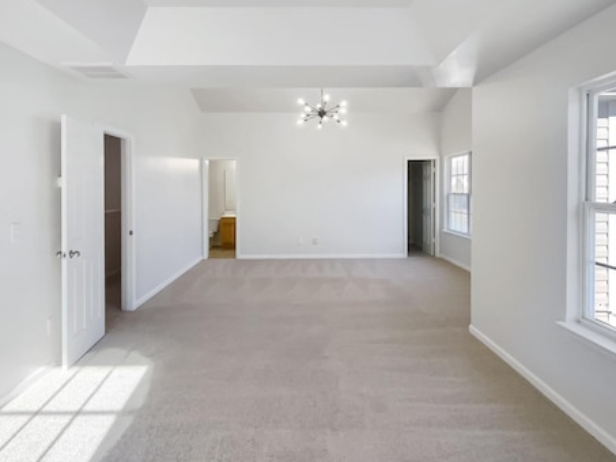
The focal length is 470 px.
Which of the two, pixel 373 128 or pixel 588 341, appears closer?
pixel 588 341

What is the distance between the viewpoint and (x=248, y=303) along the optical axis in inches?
216

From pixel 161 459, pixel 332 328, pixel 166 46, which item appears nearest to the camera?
pixel 161 459

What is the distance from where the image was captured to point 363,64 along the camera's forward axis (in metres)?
3.32

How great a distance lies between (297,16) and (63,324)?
2696 mm

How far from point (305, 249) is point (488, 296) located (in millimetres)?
5732

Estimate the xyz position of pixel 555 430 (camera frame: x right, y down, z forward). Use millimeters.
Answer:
(1339, 1080, 2500)

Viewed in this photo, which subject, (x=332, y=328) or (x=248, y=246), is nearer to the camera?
(x=332, y=328)

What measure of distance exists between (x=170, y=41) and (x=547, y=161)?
2.58 meters

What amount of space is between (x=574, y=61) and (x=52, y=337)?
3811 mm

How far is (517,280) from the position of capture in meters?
3.38

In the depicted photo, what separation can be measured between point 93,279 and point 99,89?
168 centimetres

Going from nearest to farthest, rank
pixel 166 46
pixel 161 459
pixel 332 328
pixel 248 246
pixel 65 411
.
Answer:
pixel 161 459 → pixel 65 411 → pixel 166 46 → pixel 332 328 → pixel 248 246

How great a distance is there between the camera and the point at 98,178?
400cm

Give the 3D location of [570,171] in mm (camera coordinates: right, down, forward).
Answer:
(1508, -336, 2738)

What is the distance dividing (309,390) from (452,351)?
1.36 meters

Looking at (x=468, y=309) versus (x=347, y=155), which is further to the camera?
(x=347, y=155)

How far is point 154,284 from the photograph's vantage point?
241 inches

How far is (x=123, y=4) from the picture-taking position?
9.62 feet

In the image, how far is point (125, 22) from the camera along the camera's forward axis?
305cm

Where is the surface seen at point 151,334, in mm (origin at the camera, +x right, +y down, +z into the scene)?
(-1431, 956, 4271)

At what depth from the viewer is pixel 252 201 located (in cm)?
933

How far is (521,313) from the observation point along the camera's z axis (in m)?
3.31
